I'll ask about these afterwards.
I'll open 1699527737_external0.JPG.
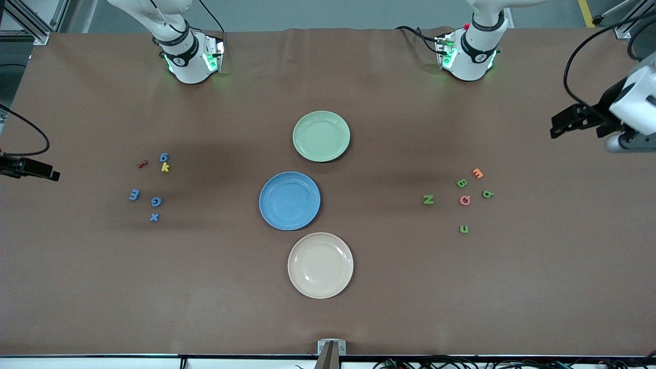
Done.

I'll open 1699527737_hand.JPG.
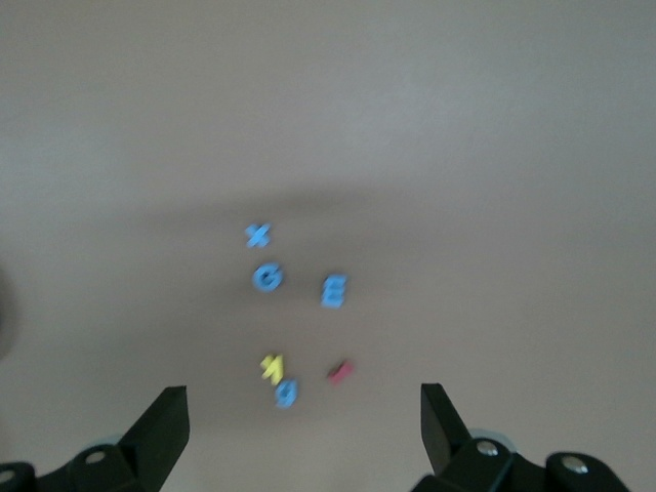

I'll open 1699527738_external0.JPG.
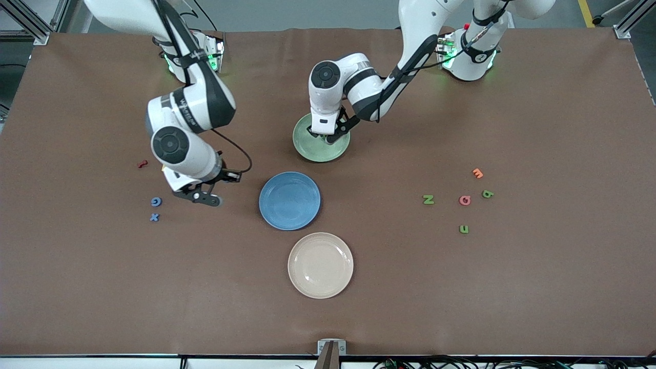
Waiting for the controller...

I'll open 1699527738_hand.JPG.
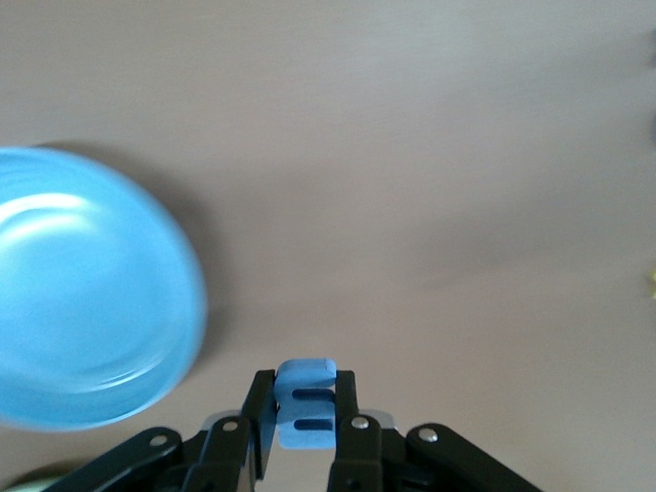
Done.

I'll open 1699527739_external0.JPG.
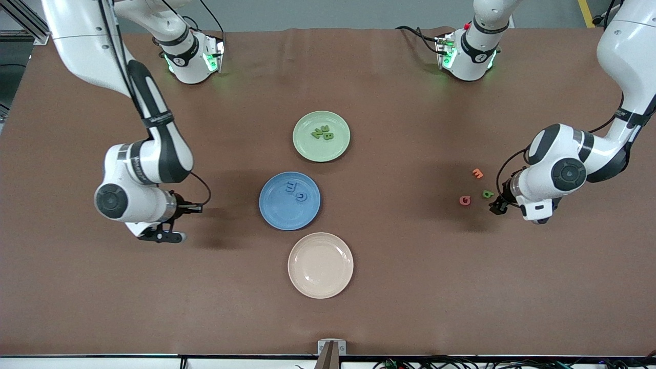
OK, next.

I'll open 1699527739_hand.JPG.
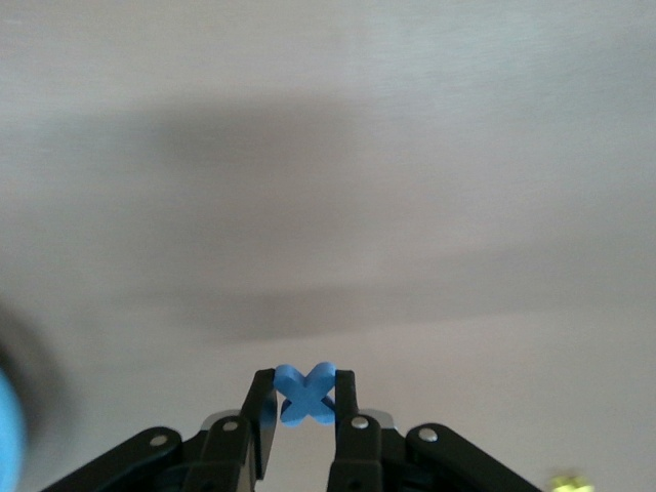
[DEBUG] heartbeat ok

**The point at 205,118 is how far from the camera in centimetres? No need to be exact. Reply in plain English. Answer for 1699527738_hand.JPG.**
The depth is 25 cm.

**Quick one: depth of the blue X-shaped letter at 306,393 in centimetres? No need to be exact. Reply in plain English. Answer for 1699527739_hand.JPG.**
Estimated at 15 cm.

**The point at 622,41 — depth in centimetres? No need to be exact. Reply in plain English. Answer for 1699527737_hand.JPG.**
Its depth is about 42 cm.

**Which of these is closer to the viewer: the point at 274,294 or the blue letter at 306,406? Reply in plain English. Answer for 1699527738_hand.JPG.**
Going with the blue letter at 306,406.

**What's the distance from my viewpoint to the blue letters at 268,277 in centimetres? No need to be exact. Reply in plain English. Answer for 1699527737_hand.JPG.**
It's roughly 49 cm from the lens.

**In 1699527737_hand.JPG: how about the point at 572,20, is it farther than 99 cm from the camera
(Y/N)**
N

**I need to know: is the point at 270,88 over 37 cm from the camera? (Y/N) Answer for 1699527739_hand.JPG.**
N

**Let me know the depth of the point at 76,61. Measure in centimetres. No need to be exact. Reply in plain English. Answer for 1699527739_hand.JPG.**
I'd say 19 cm.

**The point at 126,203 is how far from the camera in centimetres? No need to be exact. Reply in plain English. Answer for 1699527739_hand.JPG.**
21 cm from the camera.

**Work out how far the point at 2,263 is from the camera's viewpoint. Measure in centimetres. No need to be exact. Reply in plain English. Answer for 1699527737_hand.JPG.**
The camera is 50 cm from the point at 2,263.

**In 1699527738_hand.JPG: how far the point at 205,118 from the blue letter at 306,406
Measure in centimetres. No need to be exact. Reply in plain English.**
About 19 cm, straight-line.

